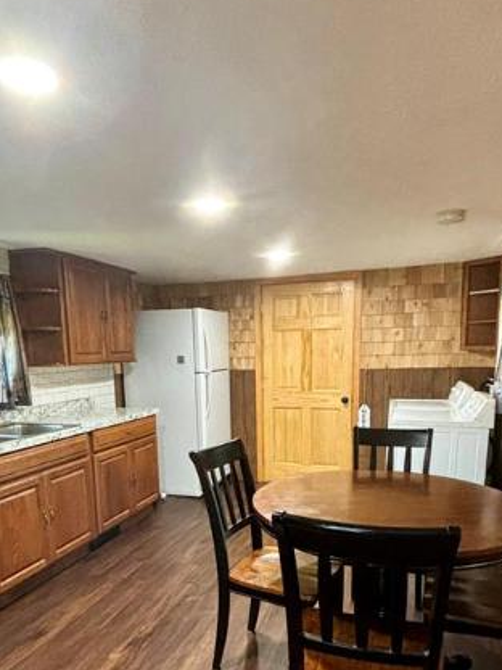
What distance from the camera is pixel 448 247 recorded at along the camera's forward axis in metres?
3.92

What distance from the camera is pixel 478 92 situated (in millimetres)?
1613

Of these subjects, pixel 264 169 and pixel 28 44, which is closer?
pixel 28 44

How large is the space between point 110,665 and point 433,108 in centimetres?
249

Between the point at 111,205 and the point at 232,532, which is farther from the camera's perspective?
the point at 111,205

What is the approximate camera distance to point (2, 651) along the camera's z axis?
2144mm

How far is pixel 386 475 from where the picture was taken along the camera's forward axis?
7.94 ft

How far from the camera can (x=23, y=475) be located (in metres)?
2.76

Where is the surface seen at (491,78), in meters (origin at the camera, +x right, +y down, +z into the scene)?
(0.66, -0.66, 1.53)

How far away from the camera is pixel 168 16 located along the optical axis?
1.27 metres

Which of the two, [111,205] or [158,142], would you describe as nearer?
[158,142]

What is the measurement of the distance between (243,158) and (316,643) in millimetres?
1746

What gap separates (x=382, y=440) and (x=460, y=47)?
1872 mm

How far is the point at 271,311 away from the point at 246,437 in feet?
4.31

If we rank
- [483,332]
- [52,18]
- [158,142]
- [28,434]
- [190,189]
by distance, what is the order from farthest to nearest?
[483,332] > [28,434] > [190,189] > [158,142] > [52,18]

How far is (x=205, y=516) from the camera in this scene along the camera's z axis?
397 centimetres

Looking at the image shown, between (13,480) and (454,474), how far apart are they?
2.92 m

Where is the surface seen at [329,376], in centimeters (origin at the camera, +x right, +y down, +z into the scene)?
(77, 46, 492)

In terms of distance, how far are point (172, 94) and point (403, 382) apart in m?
3.69

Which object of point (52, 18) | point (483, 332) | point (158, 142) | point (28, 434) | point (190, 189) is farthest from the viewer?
point (483, 332)

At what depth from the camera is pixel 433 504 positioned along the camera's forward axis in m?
1.95

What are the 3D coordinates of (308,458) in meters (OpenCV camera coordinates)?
(0.59, 1.31, 4.98)

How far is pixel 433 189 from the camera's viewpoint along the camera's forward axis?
251cm
